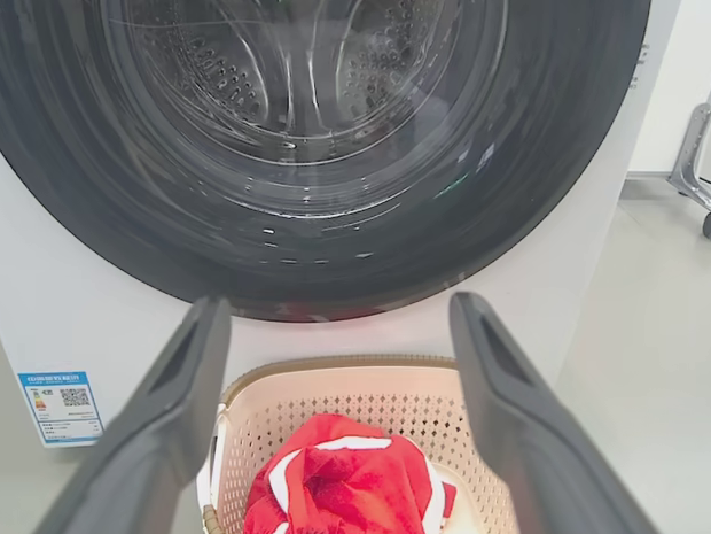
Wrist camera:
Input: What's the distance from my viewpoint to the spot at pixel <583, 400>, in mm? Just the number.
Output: 734
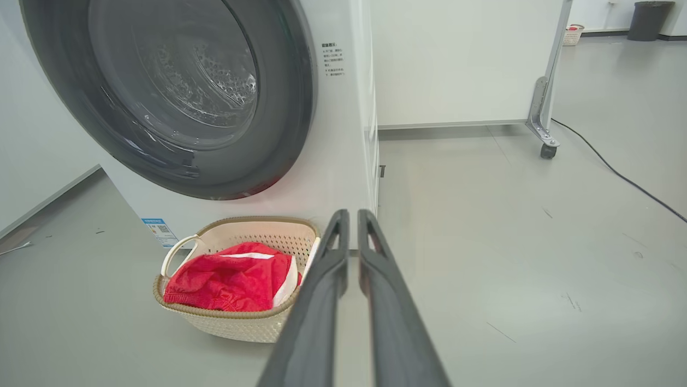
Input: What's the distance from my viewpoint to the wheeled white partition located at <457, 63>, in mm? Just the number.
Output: 891
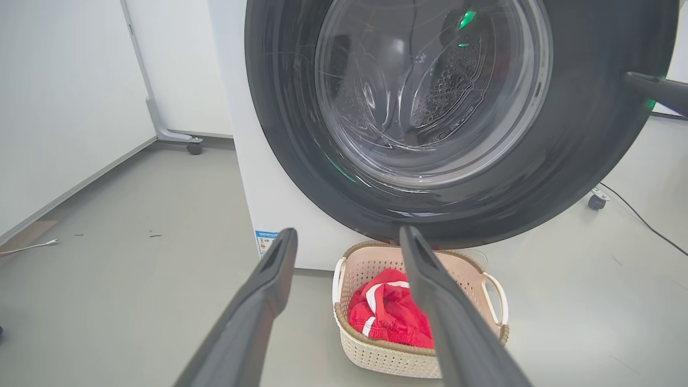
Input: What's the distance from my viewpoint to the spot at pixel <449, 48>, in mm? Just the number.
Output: 376
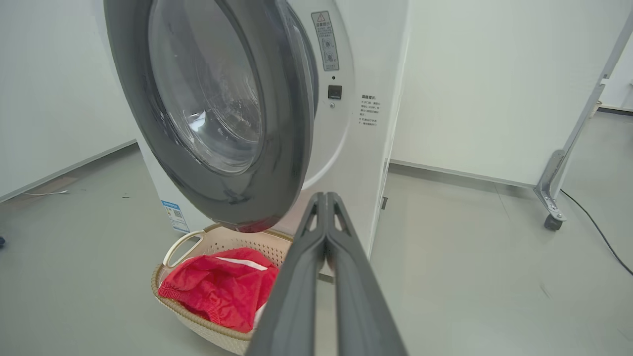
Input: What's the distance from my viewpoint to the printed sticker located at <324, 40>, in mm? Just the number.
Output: 344
